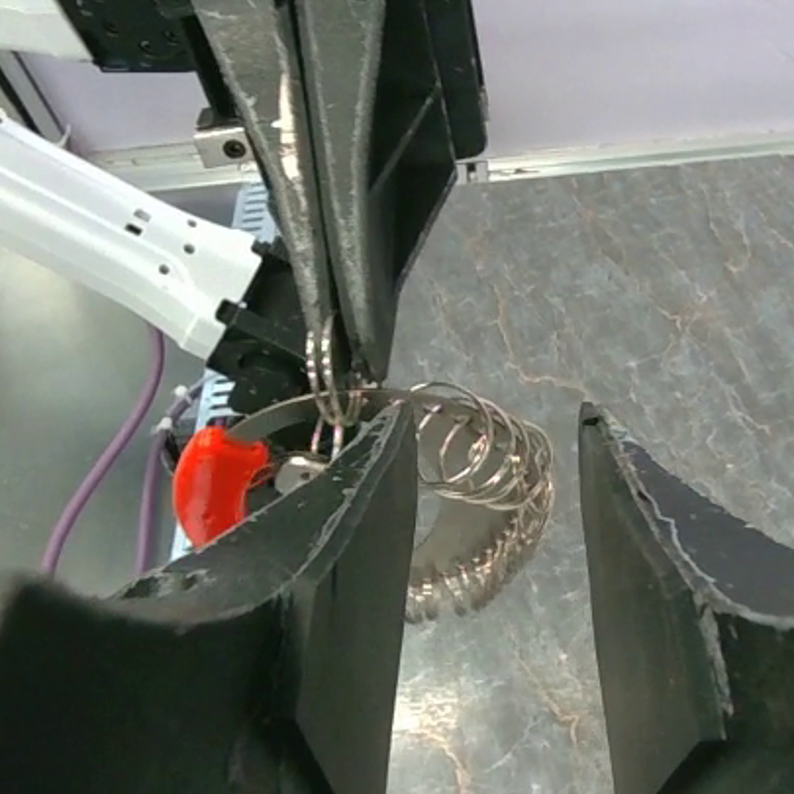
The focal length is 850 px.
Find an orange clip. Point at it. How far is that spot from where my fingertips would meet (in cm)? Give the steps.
Where the fingertips would meet: pixel (496, 422), depth ≈ 15.0 cm
Orange clip: pixel (224, 461), depth ≈ 19.1 cm
Forward = object depth - fingertip depth = 19.1 - 15.0 = 4.1 cm
Right of the fingertips ≈ -6.2 cm
Down from the fingertips ≈ 1.4 cm
Distance = sqrt(forward^2 + right^2 + down^2) = sqrt(4.1^2 + (-6.2)^2 + 1.4^2) = 7.6 cm
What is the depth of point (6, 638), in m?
0.03
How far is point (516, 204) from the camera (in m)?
0.71
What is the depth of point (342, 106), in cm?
16.9
